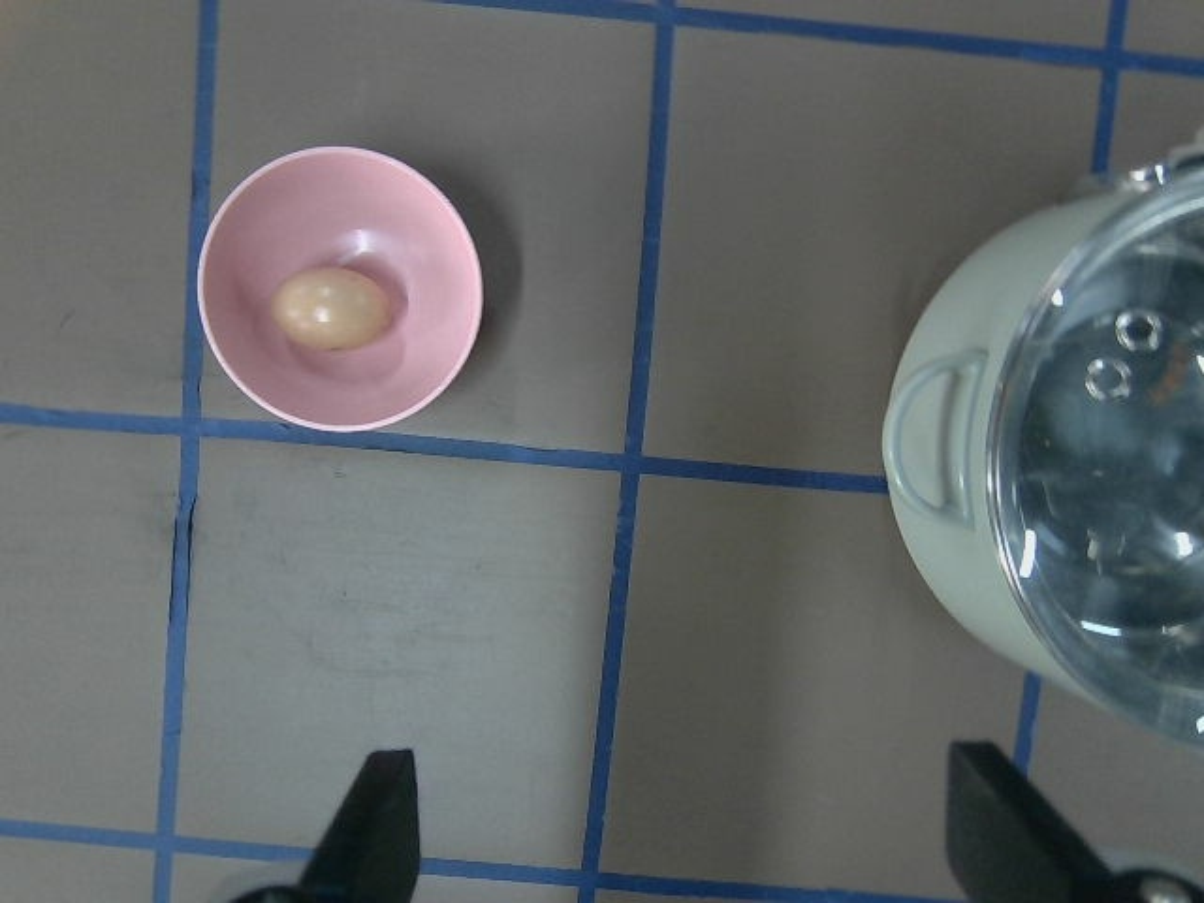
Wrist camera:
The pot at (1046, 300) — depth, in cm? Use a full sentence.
The pot at (1046, 300) appears at a camera distance of 34.4 centimeters.

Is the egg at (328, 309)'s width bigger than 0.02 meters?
Yes.

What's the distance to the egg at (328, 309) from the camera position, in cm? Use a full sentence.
The range from the camera to the egg at (328, 309) is 43.4 centimeters.

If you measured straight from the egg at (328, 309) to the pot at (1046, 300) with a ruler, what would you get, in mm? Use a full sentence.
Taking depth into account, the egg at (328, 309) and the pot at (1046, 300) are 326 millimeters apart.

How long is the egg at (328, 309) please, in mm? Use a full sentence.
The longest visible dimension of the egg at (328, 309) is 59 millimeters.

